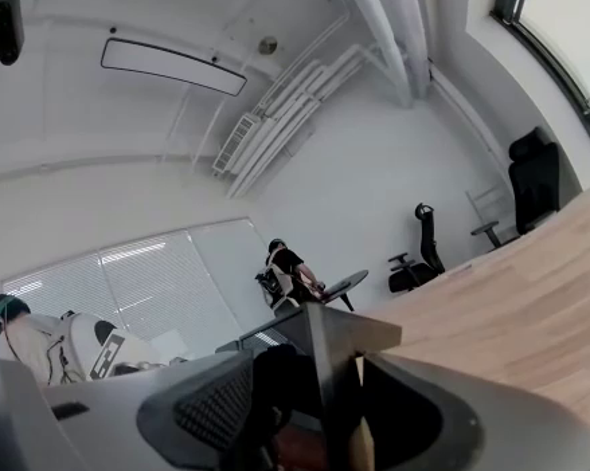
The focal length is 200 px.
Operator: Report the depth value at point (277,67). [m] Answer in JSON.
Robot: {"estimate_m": 2.041}
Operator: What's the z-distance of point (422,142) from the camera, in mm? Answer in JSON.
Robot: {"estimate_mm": 1929}
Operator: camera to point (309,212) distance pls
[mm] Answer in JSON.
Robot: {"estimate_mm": 2784}
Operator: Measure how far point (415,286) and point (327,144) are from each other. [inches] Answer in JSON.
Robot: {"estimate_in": 79.5}
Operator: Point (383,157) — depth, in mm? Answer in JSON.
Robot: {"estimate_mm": 2201}
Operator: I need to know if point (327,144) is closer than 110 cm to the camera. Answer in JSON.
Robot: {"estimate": false}
